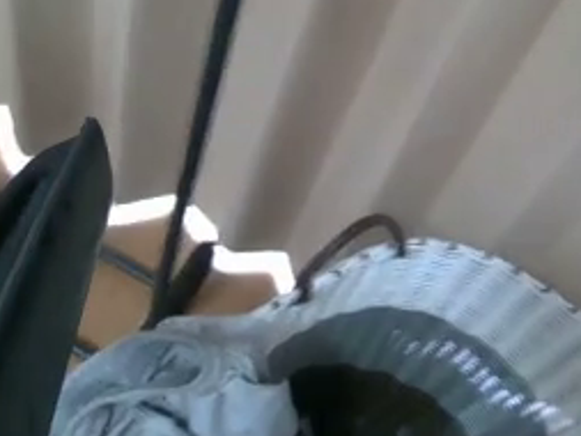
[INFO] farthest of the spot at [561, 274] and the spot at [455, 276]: the spot at [561, 274]
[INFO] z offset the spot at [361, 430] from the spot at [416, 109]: 14 cm
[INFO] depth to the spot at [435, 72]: 86 cm
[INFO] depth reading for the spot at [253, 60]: 95 cm
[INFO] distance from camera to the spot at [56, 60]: 104 cm
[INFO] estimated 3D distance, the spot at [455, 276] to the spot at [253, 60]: 37 cm
